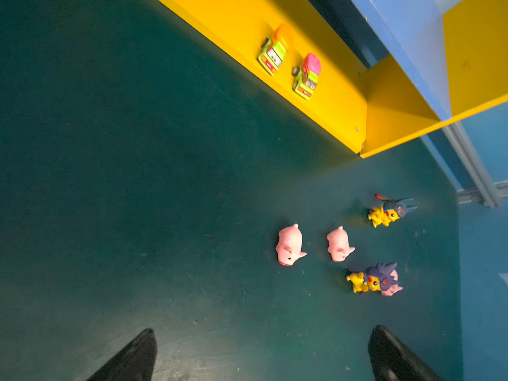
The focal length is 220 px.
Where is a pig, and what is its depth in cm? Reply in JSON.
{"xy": [289, 243], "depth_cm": 26.2}
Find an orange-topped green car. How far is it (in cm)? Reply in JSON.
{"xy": [274, 47], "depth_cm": 26.8}
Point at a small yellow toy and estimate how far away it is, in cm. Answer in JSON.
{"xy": [356, 277], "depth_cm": 33.5}
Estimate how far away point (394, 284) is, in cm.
32.7
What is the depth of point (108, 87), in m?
0.197
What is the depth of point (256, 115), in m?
0.287
